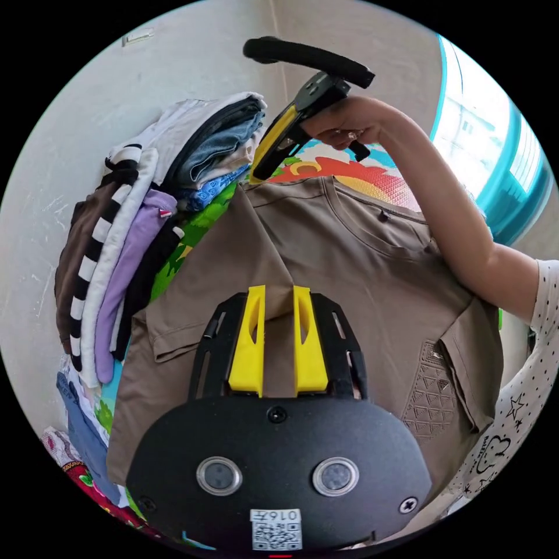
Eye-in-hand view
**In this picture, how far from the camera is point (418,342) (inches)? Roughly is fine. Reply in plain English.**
The depth of point (418,342) is 7 in.

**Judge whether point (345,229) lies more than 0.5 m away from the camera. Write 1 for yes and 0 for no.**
0

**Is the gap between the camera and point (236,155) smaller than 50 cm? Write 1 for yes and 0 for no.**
1

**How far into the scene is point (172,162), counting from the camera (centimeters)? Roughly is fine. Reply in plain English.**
The estimated depth of point (172,162) from the camera is 22 cm.

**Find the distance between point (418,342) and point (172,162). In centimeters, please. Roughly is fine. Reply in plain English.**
The straight-line distance between point (418,342) and point (172,162) is 51 cm.

